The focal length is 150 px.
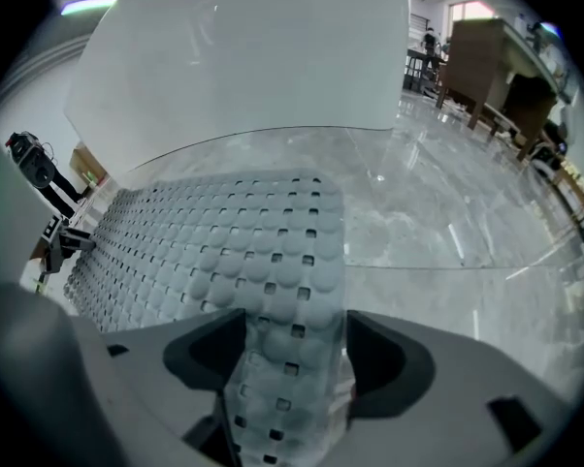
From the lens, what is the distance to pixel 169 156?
380 mm

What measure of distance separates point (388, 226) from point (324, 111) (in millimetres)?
287

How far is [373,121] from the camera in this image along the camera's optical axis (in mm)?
255

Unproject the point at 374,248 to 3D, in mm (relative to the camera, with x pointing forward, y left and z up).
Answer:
(130, -80, -14)

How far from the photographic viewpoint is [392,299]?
0.102 meters

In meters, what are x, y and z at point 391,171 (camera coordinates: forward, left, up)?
(0.190, -0.152, 0.097)

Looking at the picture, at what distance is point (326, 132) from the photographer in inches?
10.92

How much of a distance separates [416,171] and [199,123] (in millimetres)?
514

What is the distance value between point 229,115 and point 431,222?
45.3 cm

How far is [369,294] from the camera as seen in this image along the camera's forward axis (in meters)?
0.109

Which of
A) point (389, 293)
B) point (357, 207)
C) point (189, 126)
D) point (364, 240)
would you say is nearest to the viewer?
point (389, 293)

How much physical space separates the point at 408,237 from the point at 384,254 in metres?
0.039

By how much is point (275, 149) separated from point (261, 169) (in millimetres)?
63

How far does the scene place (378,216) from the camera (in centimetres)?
14.9

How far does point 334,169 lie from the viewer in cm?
20.3

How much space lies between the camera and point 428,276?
4.16 inches

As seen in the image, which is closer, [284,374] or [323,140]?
[284,374]

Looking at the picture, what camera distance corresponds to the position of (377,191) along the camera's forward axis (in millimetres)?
170

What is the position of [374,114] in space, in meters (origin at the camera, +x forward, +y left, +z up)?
(0.242, -0.178, 0.259)

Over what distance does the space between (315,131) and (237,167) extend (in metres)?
0.188

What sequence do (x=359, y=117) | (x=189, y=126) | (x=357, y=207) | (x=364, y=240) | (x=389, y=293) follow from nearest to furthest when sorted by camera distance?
(x=389, y=293) < (x=364, y=240) < (x=357, y=207) < (x=359, y=117) < (x=189, y=126)

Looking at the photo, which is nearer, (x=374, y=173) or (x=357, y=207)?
(x=357, y=207)

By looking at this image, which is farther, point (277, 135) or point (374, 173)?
point (277, 135)
